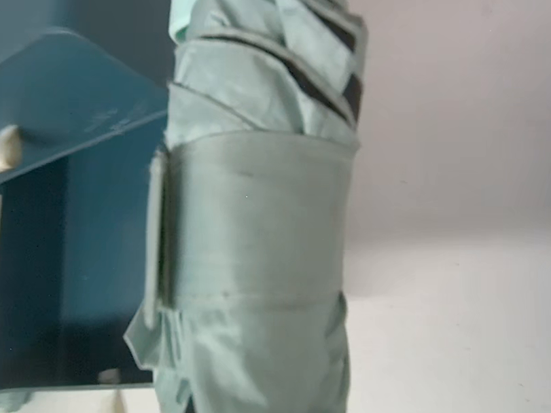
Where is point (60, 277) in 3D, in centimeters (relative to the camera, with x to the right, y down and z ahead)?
(-16.6, 5.0, 34.1)

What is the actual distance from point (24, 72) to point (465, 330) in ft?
0.857

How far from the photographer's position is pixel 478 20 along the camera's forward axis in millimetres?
307

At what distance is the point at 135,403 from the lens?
37.3cm

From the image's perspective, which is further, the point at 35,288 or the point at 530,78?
the point at 35,288

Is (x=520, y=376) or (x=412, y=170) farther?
(x=412, y=170)

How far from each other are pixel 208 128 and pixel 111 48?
12.2 cm

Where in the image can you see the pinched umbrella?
[259, 230]

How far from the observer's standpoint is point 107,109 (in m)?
0.215

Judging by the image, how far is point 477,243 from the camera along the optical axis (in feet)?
0.929

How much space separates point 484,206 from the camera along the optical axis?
0.285 m

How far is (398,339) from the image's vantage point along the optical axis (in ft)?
0.961

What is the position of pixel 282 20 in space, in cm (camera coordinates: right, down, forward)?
(0.1, -3.5, 9.0)

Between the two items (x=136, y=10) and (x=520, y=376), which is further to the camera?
(x=520, y=376)

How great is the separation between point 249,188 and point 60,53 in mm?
137

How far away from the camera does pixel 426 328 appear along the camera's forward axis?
11.31 inches

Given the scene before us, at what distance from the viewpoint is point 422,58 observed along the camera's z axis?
0.320 metres

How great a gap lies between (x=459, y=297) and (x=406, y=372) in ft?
0.167
